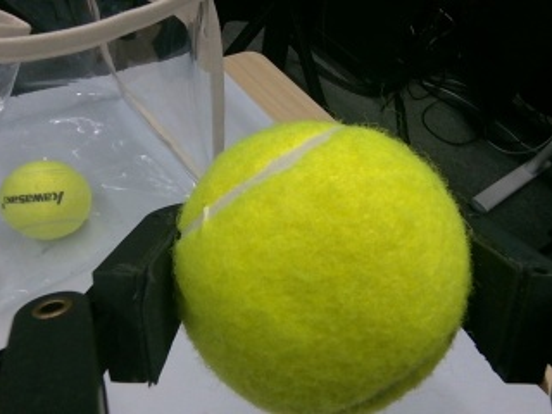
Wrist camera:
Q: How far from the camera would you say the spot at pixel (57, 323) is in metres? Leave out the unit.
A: 0.061
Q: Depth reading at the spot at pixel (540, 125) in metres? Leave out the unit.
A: 1.614
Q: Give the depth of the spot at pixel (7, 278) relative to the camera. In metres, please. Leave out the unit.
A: 0.308
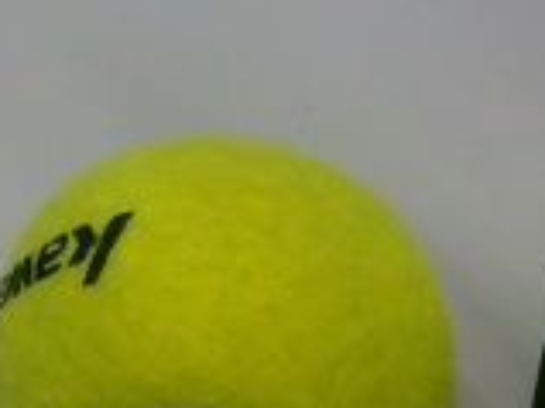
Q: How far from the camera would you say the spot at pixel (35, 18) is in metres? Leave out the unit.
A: 0.177
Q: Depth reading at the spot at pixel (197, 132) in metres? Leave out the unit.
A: 0.170
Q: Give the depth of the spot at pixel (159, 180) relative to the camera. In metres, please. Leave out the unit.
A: 0.090
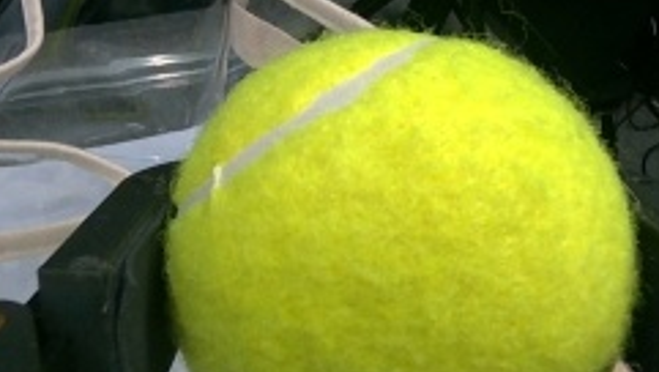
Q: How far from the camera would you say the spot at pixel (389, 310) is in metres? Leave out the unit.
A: 0.066
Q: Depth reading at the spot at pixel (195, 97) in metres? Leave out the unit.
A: 0.358
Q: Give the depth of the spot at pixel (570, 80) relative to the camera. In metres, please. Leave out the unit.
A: 1.576
